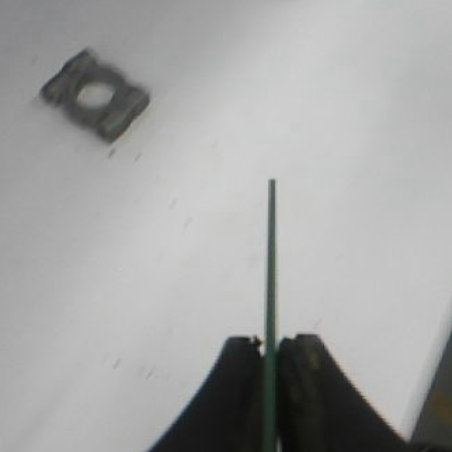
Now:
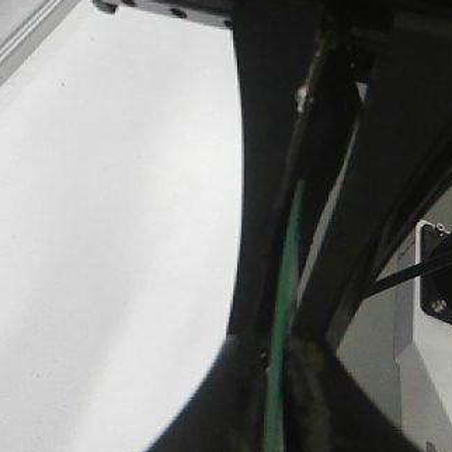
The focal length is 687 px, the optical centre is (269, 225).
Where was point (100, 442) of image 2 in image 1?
[403, 222]
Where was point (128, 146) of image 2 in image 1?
[430, 5]
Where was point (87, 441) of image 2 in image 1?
[394, 220]
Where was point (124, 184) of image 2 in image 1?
[426, 36]
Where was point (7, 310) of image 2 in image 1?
[337, 127]
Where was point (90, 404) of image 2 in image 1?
[396, 196]
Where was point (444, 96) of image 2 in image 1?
out of view
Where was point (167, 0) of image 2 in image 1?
out of view
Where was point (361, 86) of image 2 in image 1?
out of view
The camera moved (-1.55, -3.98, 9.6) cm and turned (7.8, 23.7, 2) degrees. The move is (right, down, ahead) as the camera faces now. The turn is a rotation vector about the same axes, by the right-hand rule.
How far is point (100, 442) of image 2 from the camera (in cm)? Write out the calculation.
In image 1: (403, 222)
Lens distortion: small
Without the rotation = (403, 222) rotated by (-7.8, -23.7, -2) degrees = (116, 318)
Disparity in y = 318 - 442 = -124 px
Pixels from centre = 318 - 225 = 93 px
Depth = (focal length * move down - pixels from centre * move ahead) / disparity = (687 * (-3.98) - 93 * 9.6) / (-124) = (-2734.26 - 892.8) / (-124) = -3627.06 / (-124) = 29.3 cm
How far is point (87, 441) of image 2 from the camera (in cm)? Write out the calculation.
In image 1: (394, 220)
Lens distortion: small
Without the rotation = (394, 220) rotated by (-7.8, -23.7, -2) degrees = (106, 316)
Disparity in y = 316 - 441 = -125 px
Pixels from centre = 316 - 225 = 91 px
Depth = (focal length * move down - pixels from centre * move ahead) / disparity = (687 * (-3.98) - 91 * 9.6) / (-125) = (-2734.26 - 873.6) / (-125) = -3607.86 / (-125) = 28.9 cm
